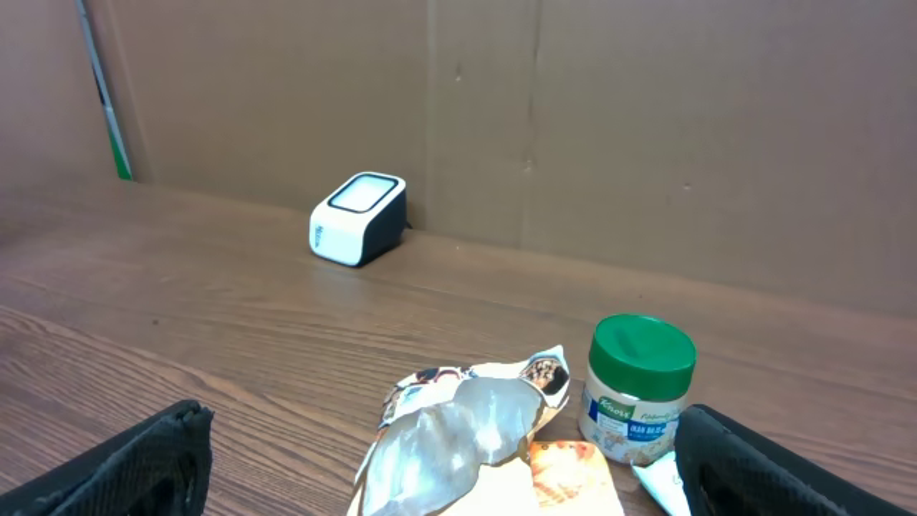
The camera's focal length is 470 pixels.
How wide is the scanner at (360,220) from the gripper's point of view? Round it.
12cm, roughly.

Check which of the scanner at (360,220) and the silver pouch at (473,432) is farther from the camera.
Farther: the scanner

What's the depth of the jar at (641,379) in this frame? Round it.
28cm or so.

